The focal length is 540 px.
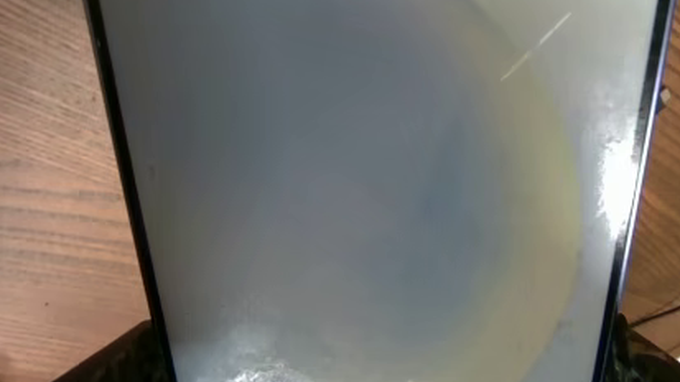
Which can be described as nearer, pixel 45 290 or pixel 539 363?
pixel 539 363

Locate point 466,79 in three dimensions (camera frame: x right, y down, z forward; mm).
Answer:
(17, -14, 68)

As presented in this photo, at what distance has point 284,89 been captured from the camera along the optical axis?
71 millimetres

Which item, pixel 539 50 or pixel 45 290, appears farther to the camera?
pixel 45 290

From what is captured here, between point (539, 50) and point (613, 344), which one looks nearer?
point (539, 50)

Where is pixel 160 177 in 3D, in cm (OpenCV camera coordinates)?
(-2.5, -0.2, 7.8)

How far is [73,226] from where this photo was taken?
0.30 metres

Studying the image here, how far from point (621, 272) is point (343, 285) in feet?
0.14

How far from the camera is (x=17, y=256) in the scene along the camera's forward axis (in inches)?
11.99

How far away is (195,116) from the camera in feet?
0.24

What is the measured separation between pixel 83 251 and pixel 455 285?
0.910ft

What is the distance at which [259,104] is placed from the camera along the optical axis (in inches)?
2.82

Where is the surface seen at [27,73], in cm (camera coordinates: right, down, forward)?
(-12.8, -4.9, 23.2)

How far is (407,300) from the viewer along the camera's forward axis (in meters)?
0.08

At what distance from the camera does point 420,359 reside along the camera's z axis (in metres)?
0.09

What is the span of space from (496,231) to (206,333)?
4.8 centimetres

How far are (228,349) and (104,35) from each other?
0.05m

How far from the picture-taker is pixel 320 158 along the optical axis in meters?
0.07

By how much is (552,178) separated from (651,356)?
3.1 cm

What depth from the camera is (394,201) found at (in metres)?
0.08

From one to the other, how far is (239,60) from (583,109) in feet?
0.15

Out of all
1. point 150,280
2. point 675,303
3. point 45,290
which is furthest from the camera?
point 675,303

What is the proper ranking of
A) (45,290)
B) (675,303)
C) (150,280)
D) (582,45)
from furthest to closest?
(675,303) > (45,290) > (150,280) > (582,45)
